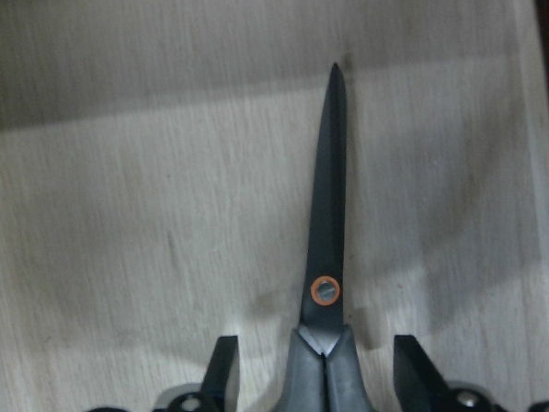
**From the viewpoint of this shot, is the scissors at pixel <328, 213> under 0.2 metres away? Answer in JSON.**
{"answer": true}

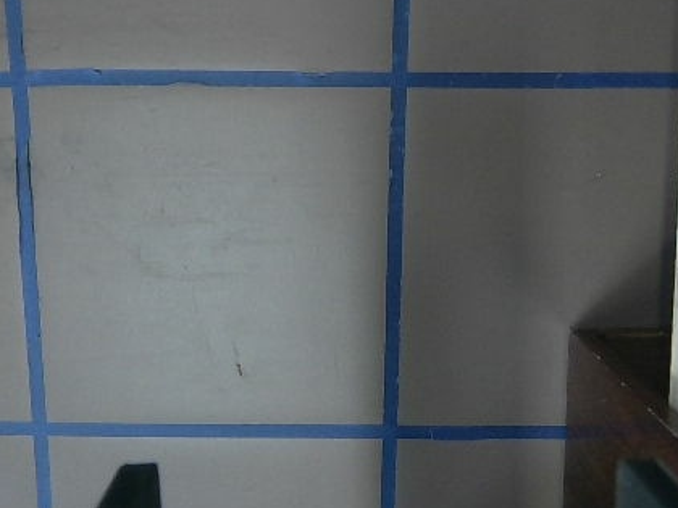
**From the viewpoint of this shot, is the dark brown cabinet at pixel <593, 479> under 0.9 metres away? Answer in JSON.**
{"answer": true}

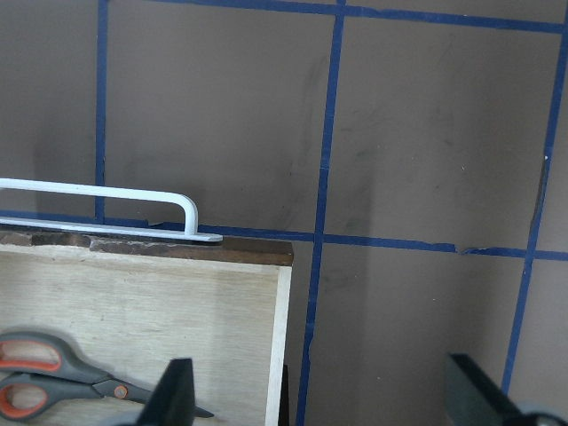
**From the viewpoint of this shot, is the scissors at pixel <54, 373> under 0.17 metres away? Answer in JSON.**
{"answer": false}

